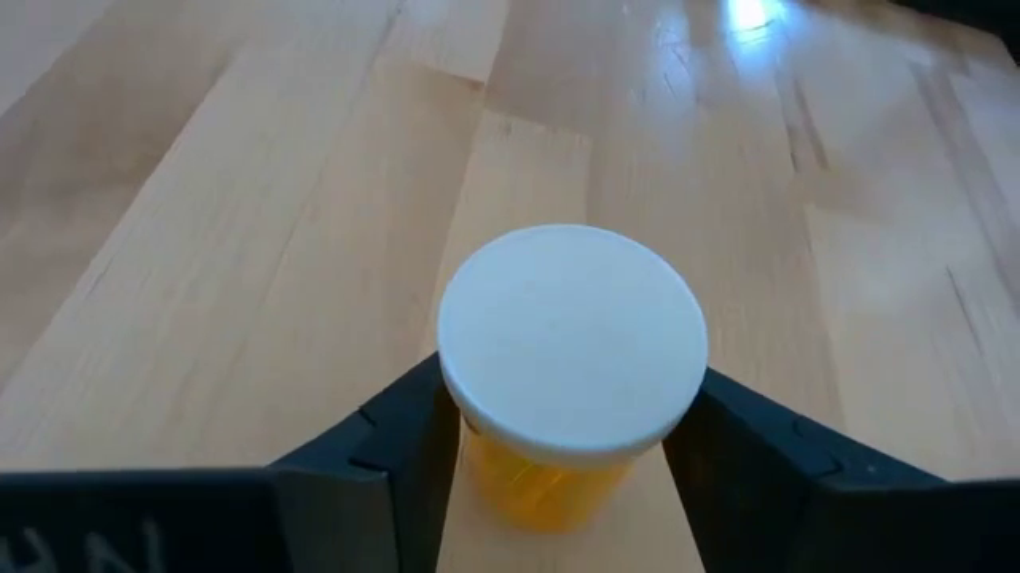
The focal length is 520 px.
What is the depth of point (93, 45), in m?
0.199
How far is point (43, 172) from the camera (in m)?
0.167
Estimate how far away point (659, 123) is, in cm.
24.6
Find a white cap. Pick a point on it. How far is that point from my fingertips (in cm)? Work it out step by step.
Where the fingertips would meet: pixel (562, 381), depth ~ 11.0 cm
White cap: pixel (576, 336), depth ~ 8.5 cm
Ahead = object depth - fingertip depth = 8.5 - 11.0 = -2.5 cm
Right of the fingertips ~ 0.0 cm
Down from the fingertips ~ -1.2 cm
Straight-line distance = sqrt(ahead**2 + right**2 + down**2) = sqrt((-2.5)**2 + 0.0**2 + (-1.2)**2) = 2.8 cm
